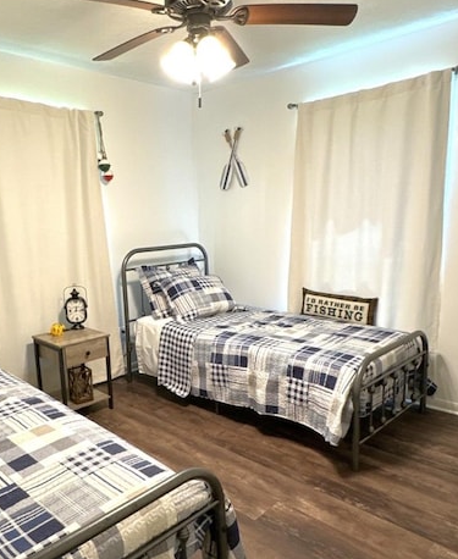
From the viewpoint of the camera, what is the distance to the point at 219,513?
148cm

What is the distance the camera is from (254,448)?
9.26ft

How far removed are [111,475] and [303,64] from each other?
3480mm

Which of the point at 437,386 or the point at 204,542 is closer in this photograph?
the point at 204,542

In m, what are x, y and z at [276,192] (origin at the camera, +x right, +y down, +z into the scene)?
(0.37, -0.69, 4.23)

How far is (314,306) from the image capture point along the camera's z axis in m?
3.89

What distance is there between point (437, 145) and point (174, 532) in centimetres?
291

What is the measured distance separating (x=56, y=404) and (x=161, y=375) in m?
1.51

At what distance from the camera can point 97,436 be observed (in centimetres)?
178

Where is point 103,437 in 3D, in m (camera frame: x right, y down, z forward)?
(-0.49, 0.62, 1.77)

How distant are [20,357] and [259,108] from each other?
2.77 m

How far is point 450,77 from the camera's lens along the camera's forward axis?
10.7 feet

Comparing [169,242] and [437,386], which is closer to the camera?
[437,386]

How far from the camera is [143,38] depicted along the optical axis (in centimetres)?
226

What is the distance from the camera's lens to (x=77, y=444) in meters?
1.70

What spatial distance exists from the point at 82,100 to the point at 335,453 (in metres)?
3.06

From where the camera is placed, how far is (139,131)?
165 inches

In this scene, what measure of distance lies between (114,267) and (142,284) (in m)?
0.27

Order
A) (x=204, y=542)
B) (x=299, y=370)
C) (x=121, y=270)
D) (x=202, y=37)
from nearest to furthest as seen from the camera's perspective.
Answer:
1. (x=204, y=542)
2. (x=202, y=37)
3. (x=299, y=370)
4. (x=121, y=270)

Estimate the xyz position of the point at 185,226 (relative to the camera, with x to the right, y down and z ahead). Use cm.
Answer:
(-43, -47, 461)

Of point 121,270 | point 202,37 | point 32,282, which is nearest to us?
point 202,37

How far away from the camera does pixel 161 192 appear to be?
173 inches

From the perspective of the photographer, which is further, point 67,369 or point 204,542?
point 67,369
